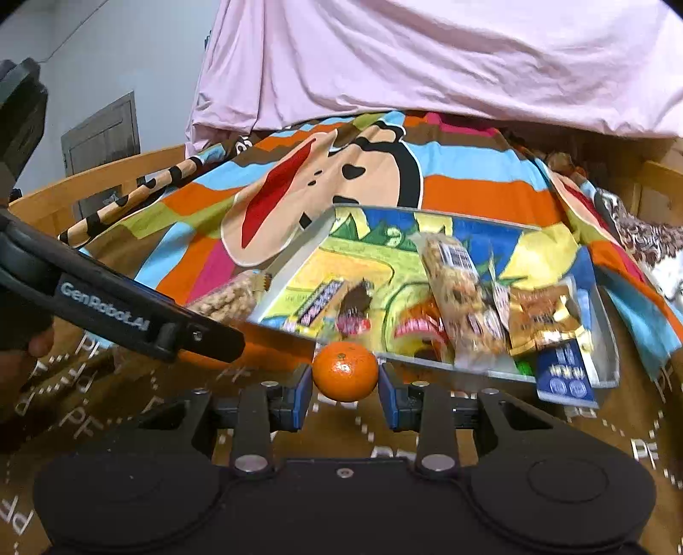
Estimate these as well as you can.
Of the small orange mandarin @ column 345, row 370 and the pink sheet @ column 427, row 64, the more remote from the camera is the pink sheet.
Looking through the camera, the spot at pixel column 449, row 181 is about 0.458 meters away.
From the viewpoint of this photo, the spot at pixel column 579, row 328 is 0.191 meters away.
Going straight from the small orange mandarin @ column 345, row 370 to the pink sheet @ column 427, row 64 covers 0.669 meters.
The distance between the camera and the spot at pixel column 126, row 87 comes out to 1.014 meters.
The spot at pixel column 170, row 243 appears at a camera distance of 0.357 meters.
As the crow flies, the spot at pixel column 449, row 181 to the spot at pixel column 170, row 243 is 0.411 meters.
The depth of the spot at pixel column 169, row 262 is 0.352 meters.
